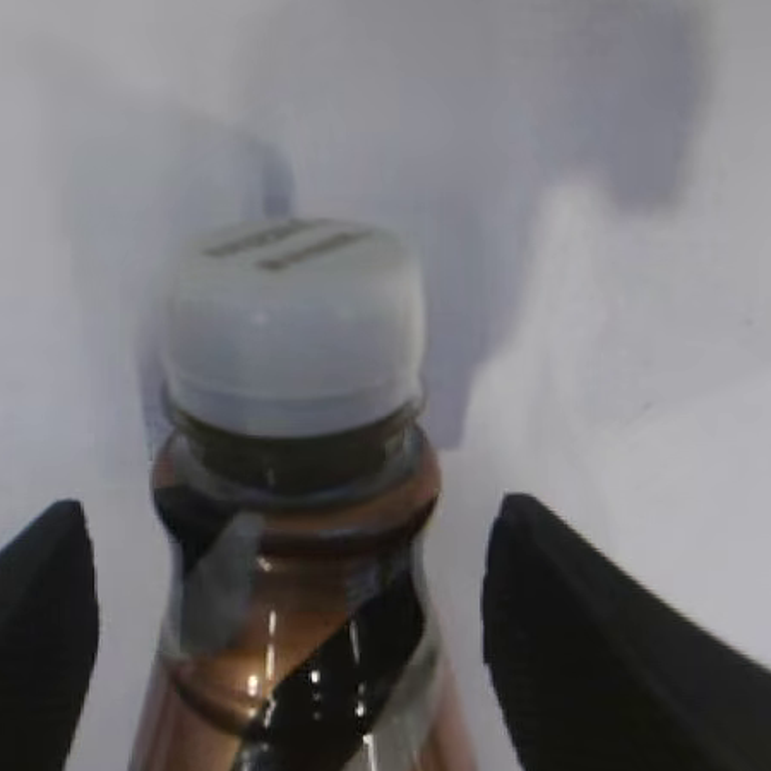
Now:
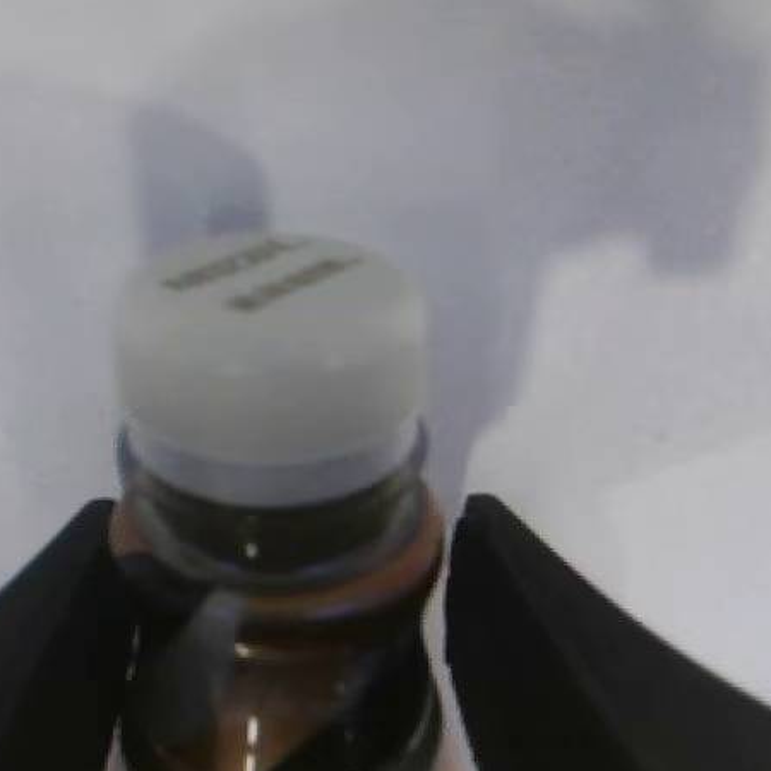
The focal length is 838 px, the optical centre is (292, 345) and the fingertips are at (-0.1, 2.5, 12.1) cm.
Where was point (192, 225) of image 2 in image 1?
[229, 216]
